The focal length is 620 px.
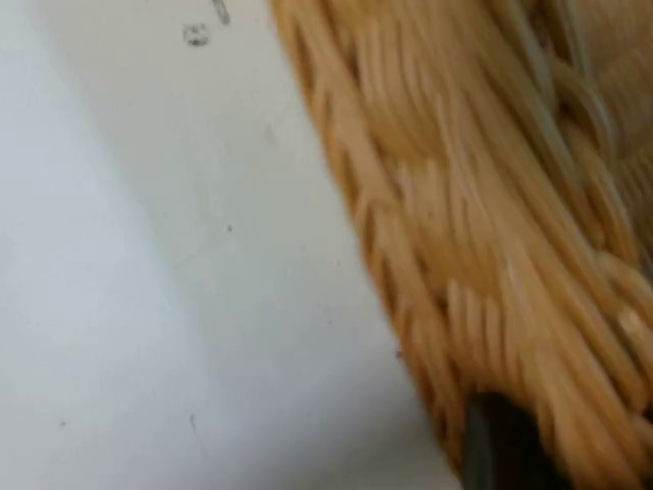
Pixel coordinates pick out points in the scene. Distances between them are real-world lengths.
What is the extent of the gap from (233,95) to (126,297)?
0.044 meters

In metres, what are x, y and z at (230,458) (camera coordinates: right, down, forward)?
(-0.019, 0.038, 0.118)

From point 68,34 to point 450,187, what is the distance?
6.8 centimetres

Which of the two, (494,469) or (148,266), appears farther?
(148,266)

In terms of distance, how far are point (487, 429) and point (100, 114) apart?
8.2 centimetres

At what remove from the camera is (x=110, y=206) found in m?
0.107

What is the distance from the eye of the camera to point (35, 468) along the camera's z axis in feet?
0.321

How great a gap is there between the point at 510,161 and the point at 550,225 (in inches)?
0.46

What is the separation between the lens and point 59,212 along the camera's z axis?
0.102 metres

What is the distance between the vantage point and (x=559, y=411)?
0.299ft

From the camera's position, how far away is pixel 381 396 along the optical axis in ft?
0.431

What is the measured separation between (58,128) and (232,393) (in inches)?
2.20

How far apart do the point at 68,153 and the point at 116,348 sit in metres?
0.033

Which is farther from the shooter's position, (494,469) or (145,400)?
(145,400)

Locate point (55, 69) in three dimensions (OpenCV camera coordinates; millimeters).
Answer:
(-45, -30, 103)

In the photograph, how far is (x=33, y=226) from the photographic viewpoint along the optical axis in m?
0.099

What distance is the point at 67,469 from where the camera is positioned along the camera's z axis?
0.101 meters

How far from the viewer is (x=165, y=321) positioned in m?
0.112

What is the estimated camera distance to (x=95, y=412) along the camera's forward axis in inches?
4.10

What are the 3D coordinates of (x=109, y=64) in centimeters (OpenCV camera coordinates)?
(-3.8, -3.3, 10.9)
